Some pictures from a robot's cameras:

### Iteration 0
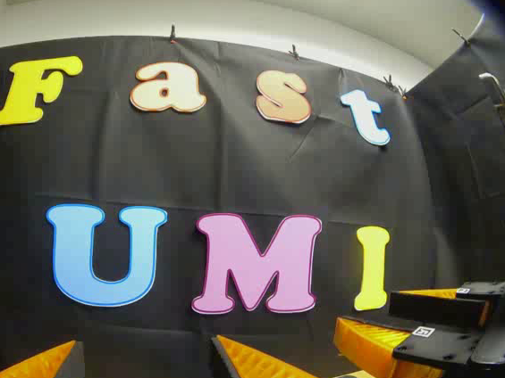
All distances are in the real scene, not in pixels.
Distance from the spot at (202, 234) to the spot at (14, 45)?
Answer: 115.1 centimeters.

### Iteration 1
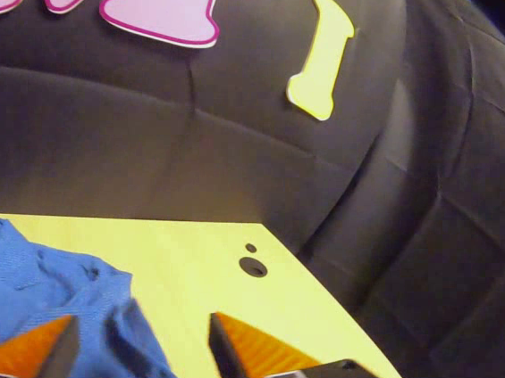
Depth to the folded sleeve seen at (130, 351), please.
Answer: 20.8 centimeters.
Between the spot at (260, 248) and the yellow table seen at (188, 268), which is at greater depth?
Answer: The spot at (260, 248).
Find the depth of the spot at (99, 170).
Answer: 37.9 centimeters.
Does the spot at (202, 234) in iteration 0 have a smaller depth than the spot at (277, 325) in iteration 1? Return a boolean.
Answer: False
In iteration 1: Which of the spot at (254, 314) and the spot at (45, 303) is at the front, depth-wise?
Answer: The spot at (45, 303).
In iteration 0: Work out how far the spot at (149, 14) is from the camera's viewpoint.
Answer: 109.6 centimeters.
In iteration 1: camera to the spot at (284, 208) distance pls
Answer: 70.7 centimeters.
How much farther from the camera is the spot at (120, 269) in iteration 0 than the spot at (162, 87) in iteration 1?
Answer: 30.2 centimeters.
